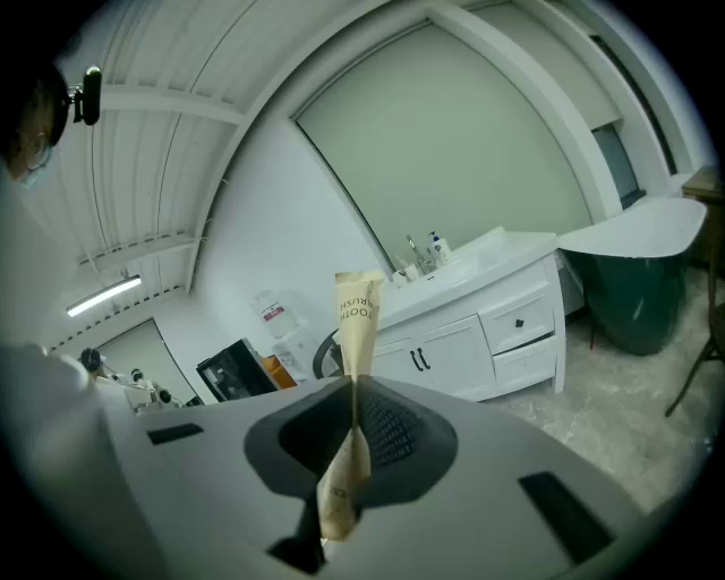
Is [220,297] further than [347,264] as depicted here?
Yes

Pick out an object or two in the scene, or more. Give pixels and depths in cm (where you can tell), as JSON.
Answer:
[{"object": "white sink counter", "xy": [499, 253], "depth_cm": 61.9}, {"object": "packet", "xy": [359, 321]}]

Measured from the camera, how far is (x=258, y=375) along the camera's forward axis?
1.070 meters

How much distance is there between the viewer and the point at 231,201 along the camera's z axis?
1.530m

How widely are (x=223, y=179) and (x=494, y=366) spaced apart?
2.812 m

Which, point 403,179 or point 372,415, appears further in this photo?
point 403,179

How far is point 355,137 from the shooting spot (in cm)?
102.0

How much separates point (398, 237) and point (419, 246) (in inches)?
6.44

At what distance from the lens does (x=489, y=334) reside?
1.829 ft

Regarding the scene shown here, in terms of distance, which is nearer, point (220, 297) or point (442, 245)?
point (442, 245)

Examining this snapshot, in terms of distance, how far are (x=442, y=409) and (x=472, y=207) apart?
122.2cm

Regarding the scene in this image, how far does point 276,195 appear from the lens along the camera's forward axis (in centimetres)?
126.6

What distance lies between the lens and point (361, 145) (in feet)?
3.370

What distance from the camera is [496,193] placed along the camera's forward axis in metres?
0.815

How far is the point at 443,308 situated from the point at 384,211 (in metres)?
0.843

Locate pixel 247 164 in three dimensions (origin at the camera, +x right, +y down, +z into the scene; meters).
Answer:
(-1.126, -1.254, 1.287)

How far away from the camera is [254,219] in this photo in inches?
57.67

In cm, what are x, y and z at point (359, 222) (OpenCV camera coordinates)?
(-0.9, -48.4, 116.4)
